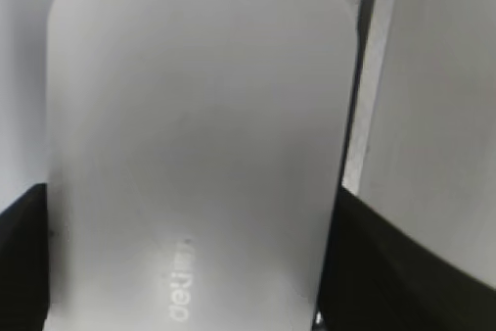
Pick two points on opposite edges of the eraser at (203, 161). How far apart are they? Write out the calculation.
Physical span ≈ 6.0 cm
Edge pixels: (50, 161), (340, 161)
Span in pixels = 340 - 50 = 290 px
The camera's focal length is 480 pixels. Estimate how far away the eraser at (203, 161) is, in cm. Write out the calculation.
Depth = focal length * physical span / span in pixels = 480 * 6.0 / 290 = 9.9 cm
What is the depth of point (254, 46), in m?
0.093
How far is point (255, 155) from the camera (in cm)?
9.8
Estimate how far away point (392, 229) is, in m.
0.094
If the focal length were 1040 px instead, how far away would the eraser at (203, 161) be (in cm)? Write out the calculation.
Depth = focal length * physical span / span in pixels = 1040 * 6.0 / 290 = 21.5 cm
